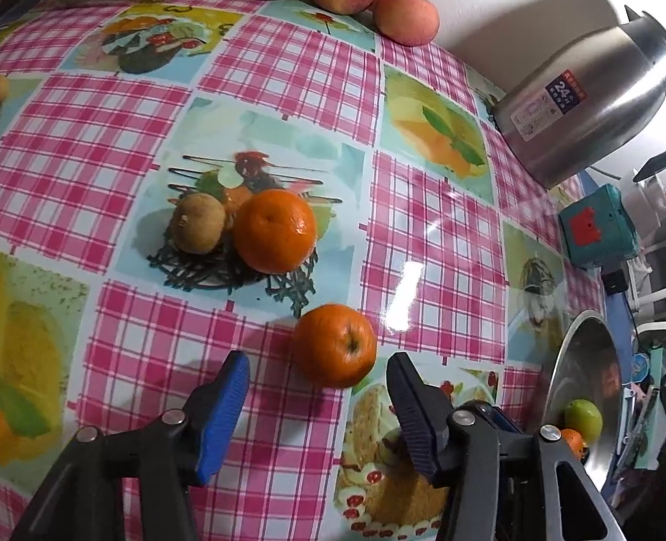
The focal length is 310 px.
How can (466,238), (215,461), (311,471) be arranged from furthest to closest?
(466,238) > (311,471) > (215,461)

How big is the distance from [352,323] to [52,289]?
0.456 feet

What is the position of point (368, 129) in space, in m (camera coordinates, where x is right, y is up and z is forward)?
(0.025, 0.097, 0.196)

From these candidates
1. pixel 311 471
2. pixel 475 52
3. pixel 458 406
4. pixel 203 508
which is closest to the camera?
pixel 203 508

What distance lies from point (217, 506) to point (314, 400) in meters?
0.070

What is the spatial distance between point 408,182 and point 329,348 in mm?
131

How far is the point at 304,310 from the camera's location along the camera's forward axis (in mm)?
145

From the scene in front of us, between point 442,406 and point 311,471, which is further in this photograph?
point 311,471

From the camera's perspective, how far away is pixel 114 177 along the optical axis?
0.124m

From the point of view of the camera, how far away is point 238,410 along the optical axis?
3.73 inches

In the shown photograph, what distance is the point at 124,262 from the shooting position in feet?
0.385

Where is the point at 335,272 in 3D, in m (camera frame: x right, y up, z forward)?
(0.001, -0.001, 0.157)

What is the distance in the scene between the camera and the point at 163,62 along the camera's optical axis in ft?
0.492

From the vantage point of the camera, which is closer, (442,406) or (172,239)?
(442,406)

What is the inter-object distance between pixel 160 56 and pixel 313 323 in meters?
0.204

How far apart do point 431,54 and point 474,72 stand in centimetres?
7.7

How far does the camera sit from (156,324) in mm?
117

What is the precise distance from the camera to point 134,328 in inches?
4.41

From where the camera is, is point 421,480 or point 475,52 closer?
point 421,480

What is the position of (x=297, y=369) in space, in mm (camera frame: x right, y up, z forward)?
(-16, -45, 136)

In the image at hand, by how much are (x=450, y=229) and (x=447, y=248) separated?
0.053 ft

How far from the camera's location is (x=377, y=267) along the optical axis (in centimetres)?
16.8

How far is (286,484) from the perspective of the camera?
11.7 centimetres
